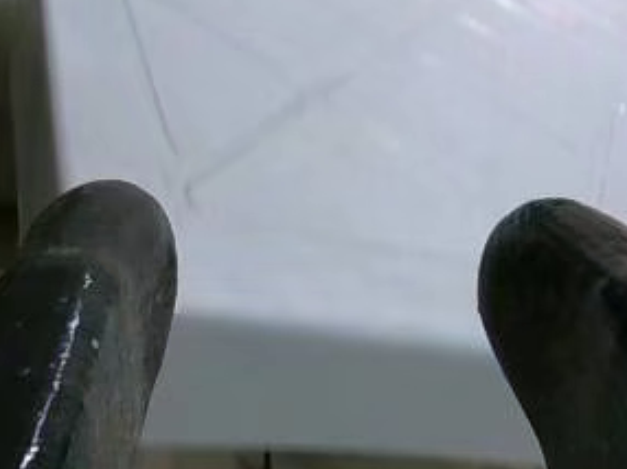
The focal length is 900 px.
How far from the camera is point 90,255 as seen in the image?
0.253 feet

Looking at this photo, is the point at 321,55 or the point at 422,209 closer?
the point at 422,209

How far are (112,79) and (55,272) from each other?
0.226 metres

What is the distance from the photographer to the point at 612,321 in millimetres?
77

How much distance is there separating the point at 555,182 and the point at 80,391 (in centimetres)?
31.6

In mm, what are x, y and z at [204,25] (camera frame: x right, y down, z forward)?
(-45, -86, 361)

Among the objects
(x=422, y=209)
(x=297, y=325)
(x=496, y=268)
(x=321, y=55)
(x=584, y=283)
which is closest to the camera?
(x=584, y=283)

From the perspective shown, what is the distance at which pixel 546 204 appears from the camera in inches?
3.85

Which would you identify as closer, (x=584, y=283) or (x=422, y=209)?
(x=584, y=283)

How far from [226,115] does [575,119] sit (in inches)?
8.57

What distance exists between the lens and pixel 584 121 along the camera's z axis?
1.469ft

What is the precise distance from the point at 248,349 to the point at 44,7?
0.178m

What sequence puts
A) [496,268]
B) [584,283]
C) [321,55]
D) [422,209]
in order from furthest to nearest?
[321,55], [422,209], [496,268], [584,283]

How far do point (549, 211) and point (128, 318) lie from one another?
4.7 centimetres

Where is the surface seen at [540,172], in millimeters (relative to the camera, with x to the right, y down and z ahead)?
(91, -25, 361)

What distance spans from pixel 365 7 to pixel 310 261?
276 millimetres

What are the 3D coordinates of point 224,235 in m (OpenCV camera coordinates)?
(-0.023, 0.000, 0.230)

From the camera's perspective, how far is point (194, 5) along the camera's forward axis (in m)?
0.376

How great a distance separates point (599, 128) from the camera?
450mm

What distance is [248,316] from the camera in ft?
0.666

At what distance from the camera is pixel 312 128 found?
315 mm

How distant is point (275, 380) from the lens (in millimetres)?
215

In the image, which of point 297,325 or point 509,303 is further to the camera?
point 297,325
